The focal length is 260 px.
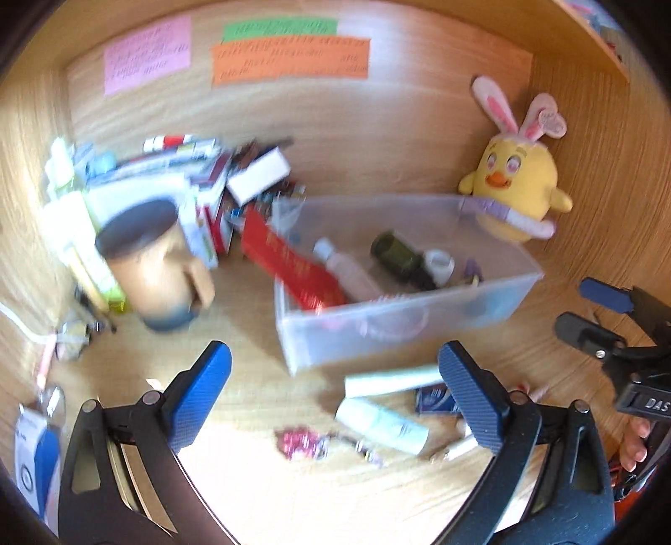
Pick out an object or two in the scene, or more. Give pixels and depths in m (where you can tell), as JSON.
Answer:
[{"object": "brown jar", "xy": [156, 263], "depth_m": 0.171}, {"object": "clear plastic bin", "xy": [319, 336]}]

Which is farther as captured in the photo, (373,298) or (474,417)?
(373,298)

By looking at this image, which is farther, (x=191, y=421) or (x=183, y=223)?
(x=183, y=223)

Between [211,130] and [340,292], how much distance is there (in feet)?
0.92

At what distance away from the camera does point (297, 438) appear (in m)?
0.16

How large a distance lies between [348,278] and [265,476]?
0.20 meters

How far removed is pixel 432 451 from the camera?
15.2 cm

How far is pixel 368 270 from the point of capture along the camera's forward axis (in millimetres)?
298

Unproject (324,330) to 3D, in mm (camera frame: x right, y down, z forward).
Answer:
(-7, 40, 170)

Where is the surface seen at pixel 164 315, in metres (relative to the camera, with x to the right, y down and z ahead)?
(-0.161, 0.042, 0.201)

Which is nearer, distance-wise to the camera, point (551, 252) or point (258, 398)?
point (258, 398)

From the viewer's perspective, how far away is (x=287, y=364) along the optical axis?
210 mm

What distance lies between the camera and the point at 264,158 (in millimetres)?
269

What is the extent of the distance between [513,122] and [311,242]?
1.256 feet

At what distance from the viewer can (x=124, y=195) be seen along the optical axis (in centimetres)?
18.2

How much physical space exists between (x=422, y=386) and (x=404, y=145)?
0.34 m

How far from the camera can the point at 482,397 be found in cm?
6.6

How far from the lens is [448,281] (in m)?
0.29
